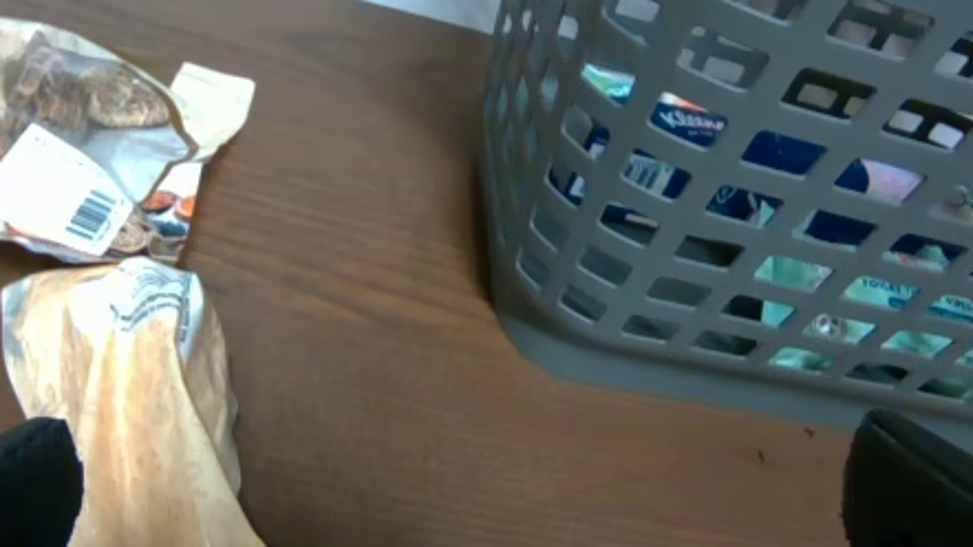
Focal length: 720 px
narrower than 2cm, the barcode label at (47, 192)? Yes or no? No
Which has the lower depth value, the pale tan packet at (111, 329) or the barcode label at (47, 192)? The pale tan packet
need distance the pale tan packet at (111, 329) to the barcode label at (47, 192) About 8.4cm
